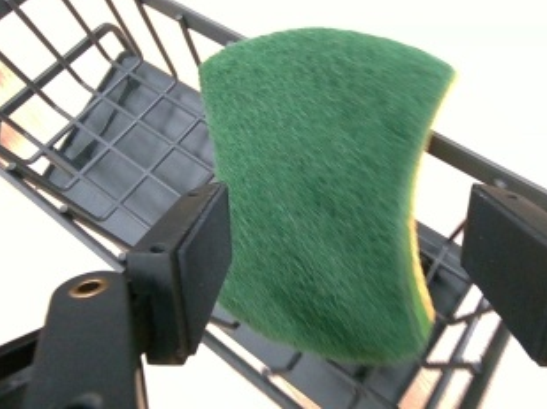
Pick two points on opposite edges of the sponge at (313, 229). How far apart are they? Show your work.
True size ≈ 10.0 cm
Edges: (303, 349), (331, 28)
Size in pixels = √((331 − 303)² + (349 − 28)²) = 322 px
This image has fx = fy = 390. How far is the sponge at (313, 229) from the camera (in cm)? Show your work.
Distance from the camera = focal length × true size ÷ size in pixels = 390 × 10.0 ÷ 322 = 12.1 cm
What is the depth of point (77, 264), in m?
0.213
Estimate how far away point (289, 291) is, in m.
0.122
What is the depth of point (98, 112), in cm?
22.0
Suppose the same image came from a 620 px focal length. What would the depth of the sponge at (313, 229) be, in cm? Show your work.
Distance from the camera = focal length × true size ÷ size in pixels = 620 × 10.0 ÷ 322 = 19.3 cm
